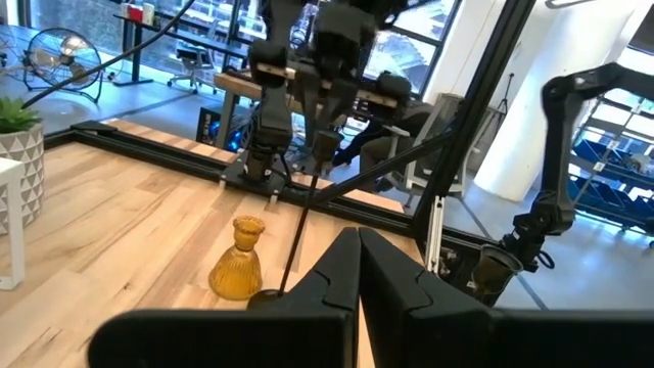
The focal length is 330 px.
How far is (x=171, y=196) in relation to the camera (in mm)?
583

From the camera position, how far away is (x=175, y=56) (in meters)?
4.28

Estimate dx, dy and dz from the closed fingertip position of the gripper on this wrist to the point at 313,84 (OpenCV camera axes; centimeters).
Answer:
(-2.8, -13.4, 26.1)

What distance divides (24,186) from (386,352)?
499mm

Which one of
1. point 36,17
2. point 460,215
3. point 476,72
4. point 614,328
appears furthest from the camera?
point 36,17

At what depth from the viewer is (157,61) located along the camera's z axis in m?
4.29

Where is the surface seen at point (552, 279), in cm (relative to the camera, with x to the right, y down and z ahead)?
(178.4, 74.0, 261.7)

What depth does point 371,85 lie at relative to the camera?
0.38 meters

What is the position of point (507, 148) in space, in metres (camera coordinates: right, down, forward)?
(2.054, -0.441, 3.790)

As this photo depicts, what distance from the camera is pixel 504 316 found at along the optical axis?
35 mm

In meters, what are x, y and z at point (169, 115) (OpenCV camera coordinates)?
(-1.678, -0.755, 3.452)

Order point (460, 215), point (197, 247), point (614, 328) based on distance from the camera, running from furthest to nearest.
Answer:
point (460, 215)
point (197, 247)
point (614, 328)

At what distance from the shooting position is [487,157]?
3.99m

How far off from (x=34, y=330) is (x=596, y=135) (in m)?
4.83

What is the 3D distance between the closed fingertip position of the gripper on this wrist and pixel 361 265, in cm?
2.9

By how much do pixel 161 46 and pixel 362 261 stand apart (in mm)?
5001

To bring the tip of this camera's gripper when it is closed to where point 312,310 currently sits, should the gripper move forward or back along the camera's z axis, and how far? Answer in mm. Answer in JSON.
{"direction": "back", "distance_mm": 52}

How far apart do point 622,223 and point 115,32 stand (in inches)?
258.81

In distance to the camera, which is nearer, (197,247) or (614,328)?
(614,328)

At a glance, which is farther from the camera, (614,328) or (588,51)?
(588,51)

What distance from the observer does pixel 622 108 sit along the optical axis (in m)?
3.62

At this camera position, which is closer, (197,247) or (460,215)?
(197,247)

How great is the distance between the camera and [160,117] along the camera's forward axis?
3.34 metres

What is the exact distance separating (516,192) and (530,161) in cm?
40.0

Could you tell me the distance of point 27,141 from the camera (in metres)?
0.38

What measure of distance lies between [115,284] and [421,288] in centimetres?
42.2

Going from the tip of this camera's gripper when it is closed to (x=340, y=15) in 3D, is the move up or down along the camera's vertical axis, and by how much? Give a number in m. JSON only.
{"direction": "up", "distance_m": 0.201}
